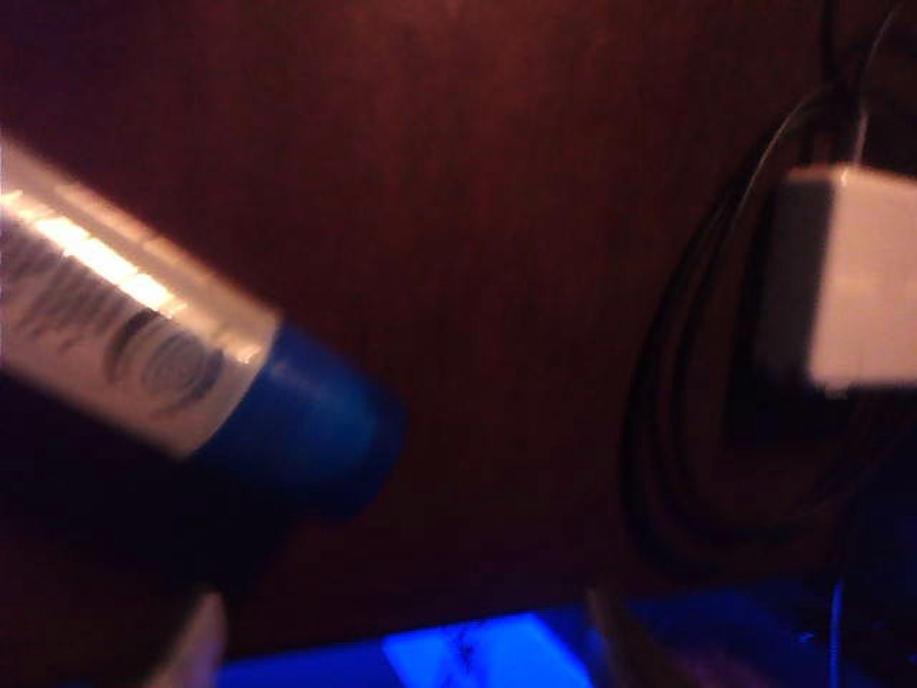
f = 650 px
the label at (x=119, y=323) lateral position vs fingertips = 6 cm to the left.
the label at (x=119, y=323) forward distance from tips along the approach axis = 4 cm.
